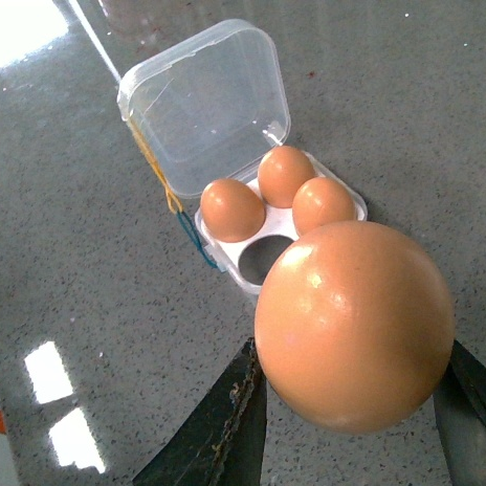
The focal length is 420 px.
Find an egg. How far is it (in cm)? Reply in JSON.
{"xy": [354, 322], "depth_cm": 7.1}
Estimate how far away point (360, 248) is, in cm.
7.7
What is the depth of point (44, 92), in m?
0.552
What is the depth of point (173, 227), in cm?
34.8
